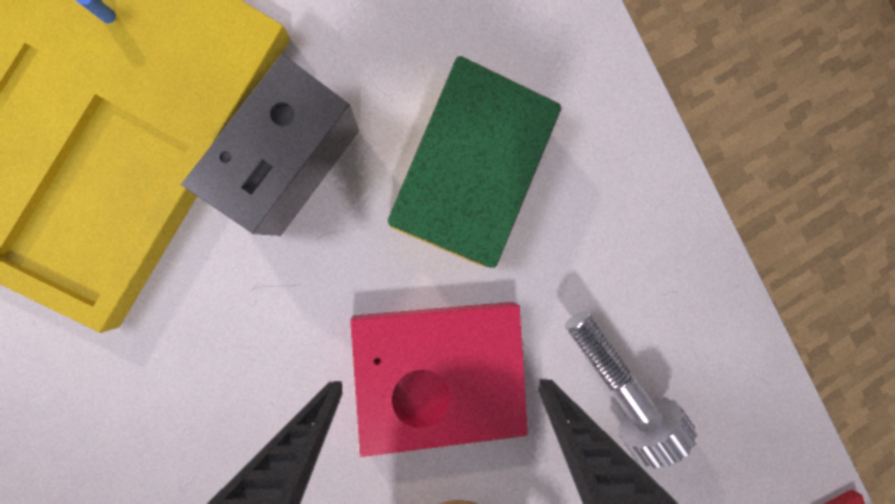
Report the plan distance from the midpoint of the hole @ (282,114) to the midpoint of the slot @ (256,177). Approximately 3.0 centimeters
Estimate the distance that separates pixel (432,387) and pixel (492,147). Approximately 13.7 centimeters
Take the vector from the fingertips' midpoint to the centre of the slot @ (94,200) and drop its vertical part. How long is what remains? Approximately 18.1 centimeters
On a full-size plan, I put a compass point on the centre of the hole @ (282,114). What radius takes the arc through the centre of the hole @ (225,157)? Approximately 3.1 centimeters
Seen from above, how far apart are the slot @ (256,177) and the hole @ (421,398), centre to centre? Approximately 13.5 centimeters
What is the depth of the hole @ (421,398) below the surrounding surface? Approximately 1.3 centimeters
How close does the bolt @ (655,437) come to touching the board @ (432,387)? Approximately 2.4 centimeters
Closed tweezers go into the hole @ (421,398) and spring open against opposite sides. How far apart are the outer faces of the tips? Approximately 3.2 centimeters
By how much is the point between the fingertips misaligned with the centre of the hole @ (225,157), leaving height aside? Approximately 13.0 centimeters
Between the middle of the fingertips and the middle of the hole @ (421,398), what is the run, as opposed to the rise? Approximately 2.8 centimeters
